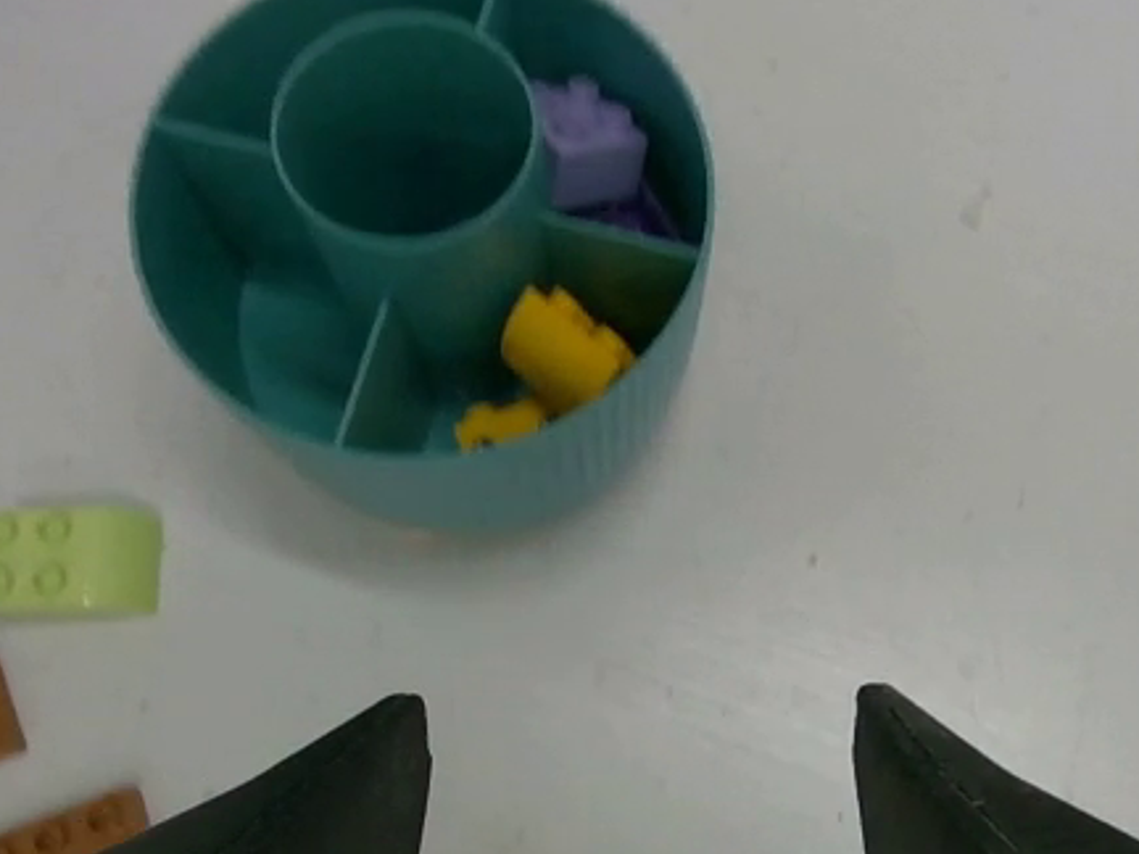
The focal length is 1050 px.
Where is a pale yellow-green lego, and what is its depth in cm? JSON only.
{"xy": [54, 562], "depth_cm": 31.7}
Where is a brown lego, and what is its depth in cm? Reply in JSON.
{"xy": [30, 852], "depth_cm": 30.8}
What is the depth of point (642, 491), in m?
0.348
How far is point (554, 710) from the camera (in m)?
0.331
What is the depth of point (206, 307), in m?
0.288
